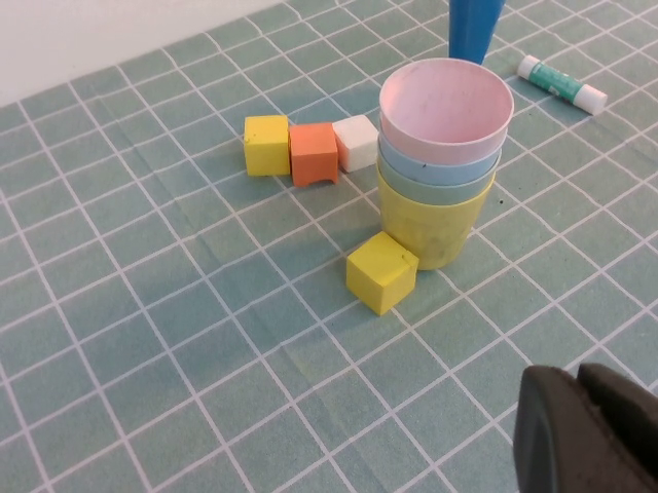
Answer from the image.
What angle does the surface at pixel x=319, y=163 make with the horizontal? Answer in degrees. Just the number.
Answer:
89
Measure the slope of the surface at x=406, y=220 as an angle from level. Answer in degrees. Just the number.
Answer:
83
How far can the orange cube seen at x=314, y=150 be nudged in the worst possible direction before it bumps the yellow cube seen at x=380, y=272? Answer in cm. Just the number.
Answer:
9.3
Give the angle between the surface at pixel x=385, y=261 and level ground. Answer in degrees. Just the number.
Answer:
1
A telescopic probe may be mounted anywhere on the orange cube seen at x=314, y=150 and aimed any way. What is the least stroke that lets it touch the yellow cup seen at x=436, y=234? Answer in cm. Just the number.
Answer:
8.4
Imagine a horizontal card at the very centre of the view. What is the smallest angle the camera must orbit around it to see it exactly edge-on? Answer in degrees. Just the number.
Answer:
50
